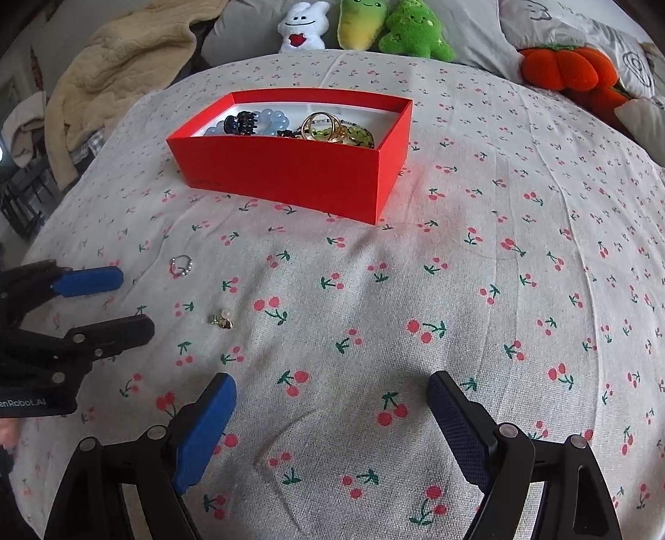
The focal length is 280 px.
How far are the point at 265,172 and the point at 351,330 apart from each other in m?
0.121

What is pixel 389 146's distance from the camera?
14.8 cm

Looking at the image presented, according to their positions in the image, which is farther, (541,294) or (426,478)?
(541,294)

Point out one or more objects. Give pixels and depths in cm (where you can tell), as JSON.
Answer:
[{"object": "silver ring", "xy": [182, 264]}, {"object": "orange pumpkin cushion", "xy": [562, 70]}, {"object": "beige blanket", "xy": [121, 77]}, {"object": "red box", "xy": [286, 170], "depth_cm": 16.9}, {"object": "small gold earring", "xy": [222, 320], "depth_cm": 13.8}]

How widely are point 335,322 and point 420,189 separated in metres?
0.123

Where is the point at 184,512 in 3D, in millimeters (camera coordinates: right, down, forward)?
(-35, 54, 37)

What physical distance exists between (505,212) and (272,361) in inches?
7.32

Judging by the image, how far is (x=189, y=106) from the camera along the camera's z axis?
15.72 inches

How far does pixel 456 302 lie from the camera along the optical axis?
0.129 meters

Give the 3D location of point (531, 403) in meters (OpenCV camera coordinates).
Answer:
(0.094, 0.059, 0.092)

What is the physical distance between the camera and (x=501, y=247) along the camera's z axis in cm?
15.1

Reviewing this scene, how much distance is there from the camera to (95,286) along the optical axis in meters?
0.146

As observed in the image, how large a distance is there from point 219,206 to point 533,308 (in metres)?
0.224

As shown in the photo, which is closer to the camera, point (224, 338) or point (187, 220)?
point (224, 338)

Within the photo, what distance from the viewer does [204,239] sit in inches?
6.86

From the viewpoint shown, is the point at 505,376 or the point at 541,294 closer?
the point at 505,376

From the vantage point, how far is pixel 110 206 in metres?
0.224

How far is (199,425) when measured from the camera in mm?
71
